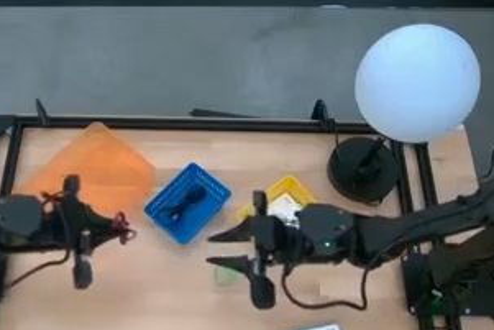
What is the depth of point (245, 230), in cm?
84.4
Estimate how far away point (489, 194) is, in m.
0.69
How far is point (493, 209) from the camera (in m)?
0.68
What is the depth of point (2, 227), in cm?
71.0
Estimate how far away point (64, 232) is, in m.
0.77
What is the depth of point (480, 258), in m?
0.84
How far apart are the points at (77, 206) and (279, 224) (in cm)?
30.5
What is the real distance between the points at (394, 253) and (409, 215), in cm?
6.3
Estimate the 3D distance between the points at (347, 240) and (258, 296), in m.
0.16
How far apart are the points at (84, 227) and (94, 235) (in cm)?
5.2
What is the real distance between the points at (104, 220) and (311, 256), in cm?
33.6
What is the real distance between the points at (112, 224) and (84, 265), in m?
0.09
